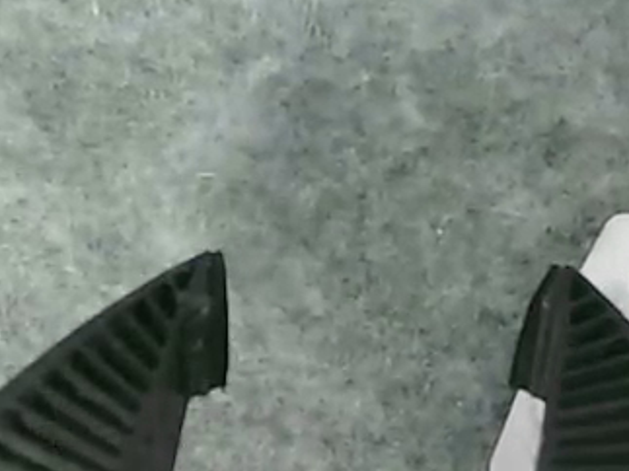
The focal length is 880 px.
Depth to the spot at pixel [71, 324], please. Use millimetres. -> 147 millimetres.
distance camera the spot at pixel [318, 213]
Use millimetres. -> 145 millimetres.
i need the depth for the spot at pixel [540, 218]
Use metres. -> 0.146 metres.
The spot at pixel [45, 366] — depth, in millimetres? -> 102 millimetres.
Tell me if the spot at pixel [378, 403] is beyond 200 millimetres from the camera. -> No.
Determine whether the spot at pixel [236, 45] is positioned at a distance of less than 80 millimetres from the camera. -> No.
